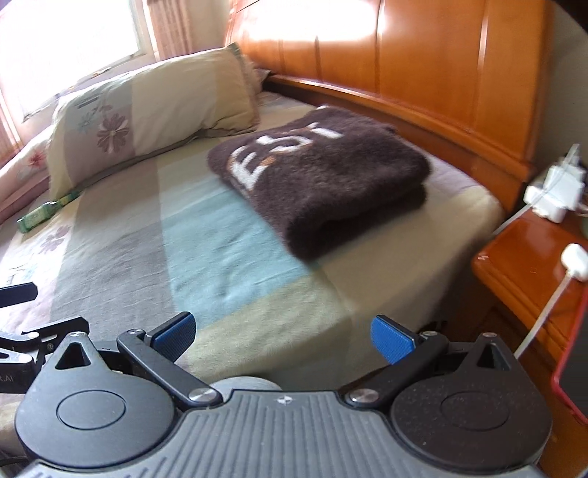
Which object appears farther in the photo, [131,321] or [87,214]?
[87,214]

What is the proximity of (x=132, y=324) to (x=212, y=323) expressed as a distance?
0.11 meters

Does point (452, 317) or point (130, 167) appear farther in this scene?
point (130, 167)

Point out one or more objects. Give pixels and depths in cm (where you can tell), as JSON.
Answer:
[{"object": "wooden nightstand", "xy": [529, 257]}, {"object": "dark brown fuzzy sweater", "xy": [323, 173], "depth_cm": 29.0}]

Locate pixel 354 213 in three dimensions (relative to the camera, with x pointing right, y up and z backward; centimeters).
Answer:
(7.2, 3.7, -26.9)

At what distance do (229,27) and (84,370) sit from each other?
191.4 centimetres

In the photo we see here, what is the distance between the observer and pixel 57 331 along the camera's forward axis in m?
0.11

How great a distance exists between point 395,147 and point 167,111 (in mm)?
583

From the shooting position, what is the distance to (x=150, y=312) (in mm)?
291

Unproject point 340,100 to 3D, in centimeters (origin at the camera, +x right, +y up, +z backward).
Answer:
(15.4, 40.2, -65.4)

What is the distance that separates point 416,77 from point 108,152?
756mm

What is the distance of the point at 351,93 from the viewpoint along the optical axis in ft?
1.94

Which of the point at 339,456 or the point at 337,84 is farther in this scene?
the point at 337,84

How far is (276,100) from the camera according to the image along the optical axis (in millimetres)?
849

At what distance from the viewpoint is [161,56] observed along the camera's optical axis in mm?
1824

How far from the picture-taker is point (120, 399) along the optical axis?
1.99 inches

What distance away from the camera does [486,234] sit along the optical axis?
304 millimetres

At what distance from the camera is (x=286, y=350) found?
23.9 centimetres
